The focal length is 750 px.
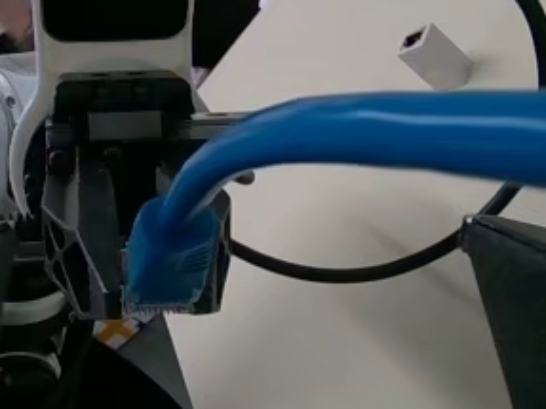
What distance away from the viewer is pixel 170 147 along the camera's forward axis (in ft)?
0.63

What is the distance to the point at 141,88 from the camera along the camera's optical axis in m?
0.20

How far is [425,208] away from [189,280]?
235mm

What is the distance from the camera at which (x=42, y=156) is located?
211 millimetres

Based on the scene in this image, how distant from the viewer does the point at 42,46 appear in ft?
0.66

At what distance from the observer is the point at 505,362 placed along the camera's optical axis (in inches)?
3.95

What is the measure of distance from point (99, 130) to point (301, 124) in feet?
0.40

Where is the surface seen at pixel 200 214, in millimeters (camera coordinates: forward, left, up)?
(112, 11, -1)

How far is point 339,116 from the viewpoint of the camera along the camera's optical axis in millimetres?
73

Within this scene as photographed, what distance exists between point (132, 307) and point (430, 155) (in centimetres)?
9.9

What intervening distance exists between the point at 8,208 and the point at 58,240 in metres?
0.12

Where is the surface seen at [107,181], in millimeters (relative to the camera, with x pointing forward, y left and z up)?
(183, 41, 6)

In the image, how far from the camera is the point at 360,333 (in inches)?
13.45

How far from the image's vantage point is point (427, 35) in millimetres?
394

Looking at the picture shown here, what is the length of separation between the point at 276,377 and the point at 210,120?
0.20 metres

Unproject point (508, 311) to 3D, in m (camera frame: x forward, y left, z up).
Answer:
(0.096, -0.028, -0.013)

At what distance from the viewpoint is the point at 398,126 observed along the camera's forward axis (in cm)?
6.8
